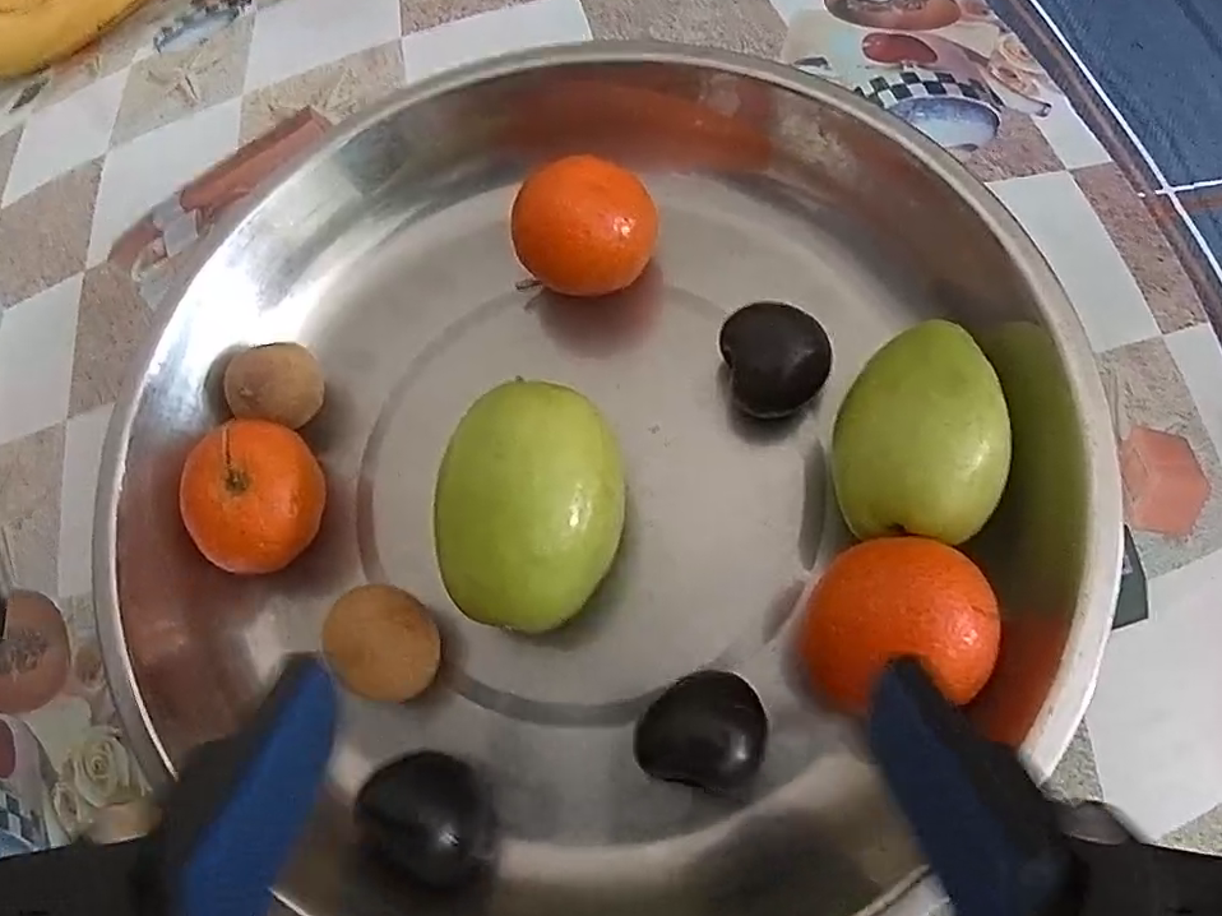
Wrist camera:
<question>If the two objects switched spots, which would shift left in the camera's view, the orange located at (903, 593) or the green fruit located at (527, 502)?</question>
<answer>the orange</answer>
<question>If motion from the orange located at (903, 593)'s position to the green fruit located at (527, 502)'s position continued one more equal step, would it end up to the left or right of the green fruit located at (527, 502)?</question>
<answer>left</answer>
